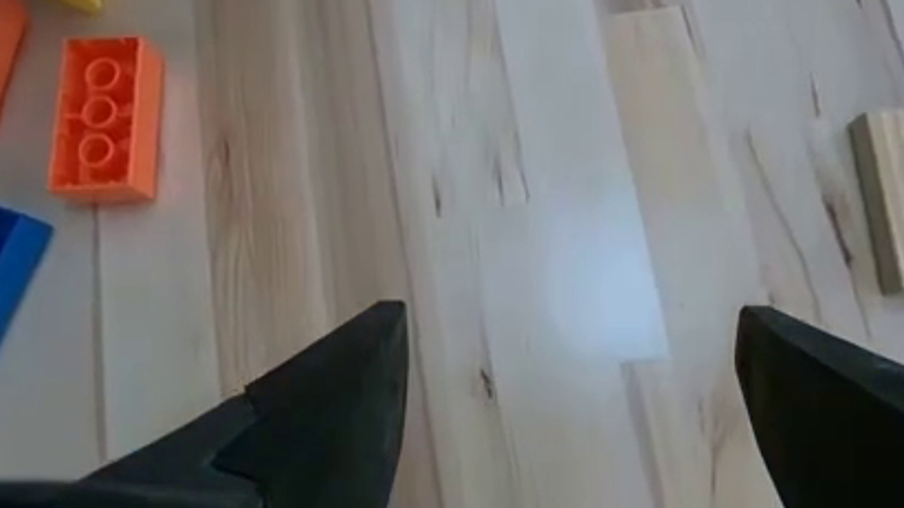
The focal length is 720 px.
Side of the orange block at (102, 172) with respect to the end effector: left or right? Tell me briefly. The orange block at (102, 172)? left.
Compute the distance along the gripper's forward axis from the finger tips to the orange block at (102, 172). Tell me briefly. Roughly 0.167 m.
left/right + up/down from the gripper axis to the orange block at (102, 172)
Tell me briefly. You'd move 0.170 m left and 0.027 m down.
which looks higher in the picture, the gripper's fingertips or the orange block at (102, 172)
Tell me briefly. The orange block at (102, 172) is higher in the picture.
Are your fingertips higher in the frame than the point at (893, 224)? No.
